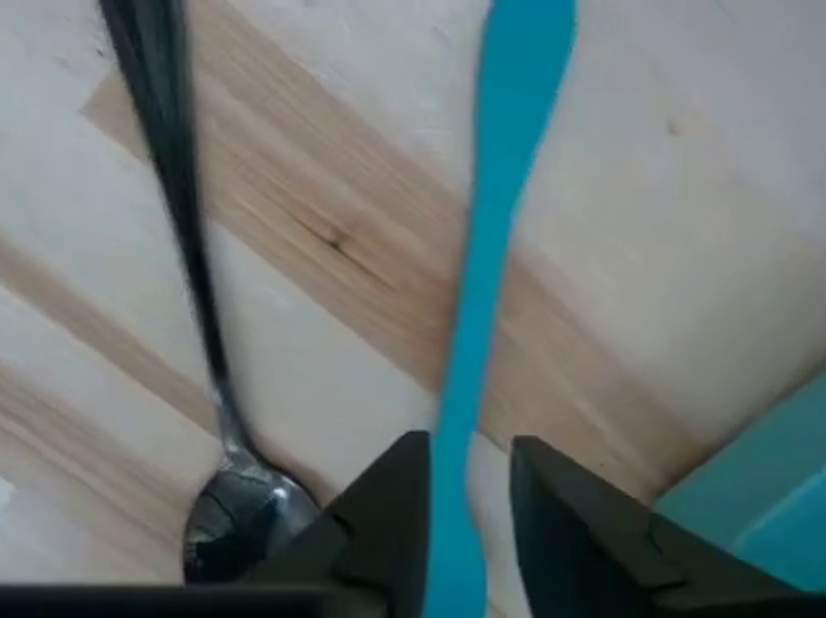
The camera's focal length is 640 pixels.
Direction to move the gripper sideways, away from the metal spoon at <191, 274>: right.
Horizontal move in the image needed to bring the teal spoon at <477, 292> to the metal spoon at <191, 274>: left.
